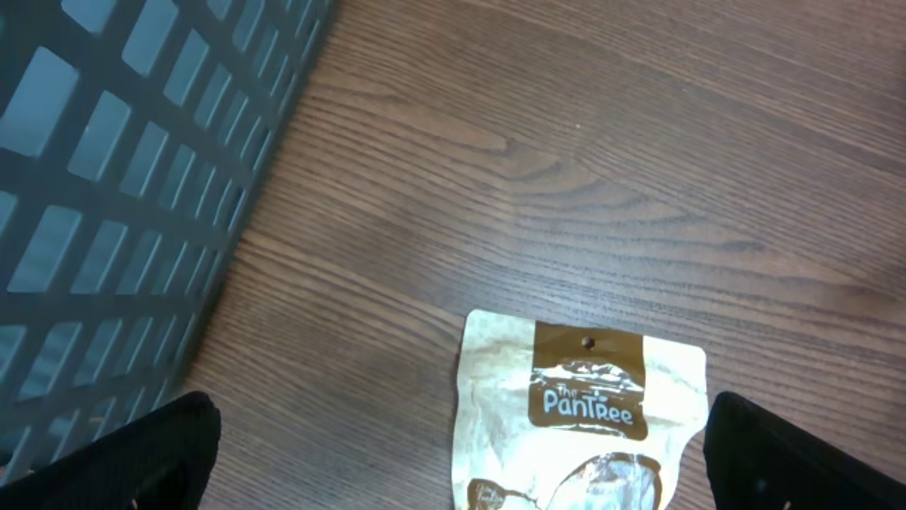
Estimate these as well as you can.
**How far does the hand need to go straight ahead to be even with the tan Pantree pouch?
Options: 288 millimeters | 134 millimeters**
134 millimeters

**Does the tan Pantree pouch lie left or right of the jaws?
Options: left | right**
right

